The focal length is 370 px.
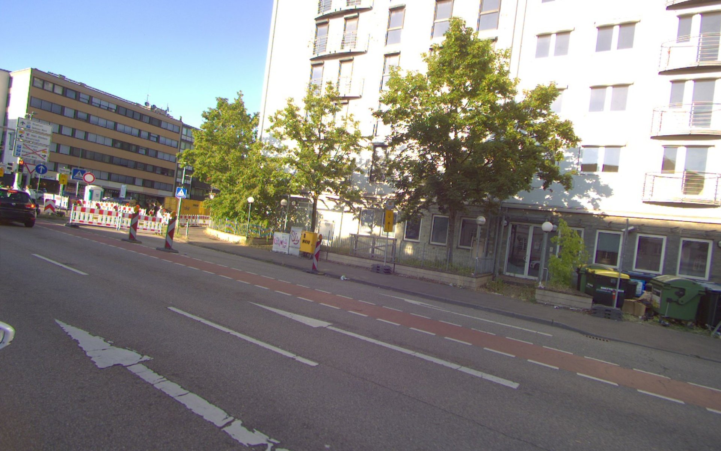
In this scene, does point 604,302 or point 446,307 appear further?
point 604,302

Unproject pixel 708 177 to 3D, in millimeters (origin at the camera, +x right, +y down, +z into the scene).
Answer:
(14411, -2314, 15418)

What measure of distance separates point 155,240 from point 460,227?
16149 millimetres

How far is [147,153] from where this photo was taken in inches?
2726

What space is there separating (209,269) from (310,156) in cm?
968

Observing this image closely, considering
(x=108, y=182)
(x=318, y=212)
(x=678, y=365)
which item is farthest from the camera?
(x=108, y=182)

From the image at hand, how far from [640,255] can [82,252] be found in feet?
69.9

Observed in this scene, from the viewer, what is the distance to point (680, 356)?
8.28 m

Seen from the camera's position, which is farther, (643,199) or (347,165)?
(347,165)

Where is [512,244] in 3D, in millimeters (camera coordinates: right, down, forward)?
(7768, 431, 19150)

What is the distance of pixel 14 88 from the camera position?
5565 centimetres

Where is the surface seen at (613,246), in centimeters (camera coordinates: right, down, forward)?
(1151, 49, 1697)

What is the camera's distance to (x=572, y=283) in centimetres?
1516

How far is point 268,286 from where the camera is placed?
942 centimetres

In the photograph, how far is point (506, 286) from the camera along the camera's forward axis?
16.3 m

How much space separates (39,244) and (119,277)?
579cm

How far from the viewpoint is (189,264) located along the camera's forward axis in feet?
37.4

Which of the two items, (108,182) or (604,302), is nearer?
(604,302)

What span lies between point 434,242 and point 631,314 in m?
10.1

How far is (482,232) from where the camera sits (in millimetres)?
19671

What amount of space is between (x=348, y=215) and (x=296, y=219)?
4249mm

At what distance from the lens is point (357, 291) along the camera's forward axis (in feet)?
36.3

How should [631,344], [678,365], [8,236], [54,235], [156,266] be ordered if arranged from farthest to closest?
1. [54,235]
2. [8,236]
3. [156,266]
4. [631,344]
5. [678,365]
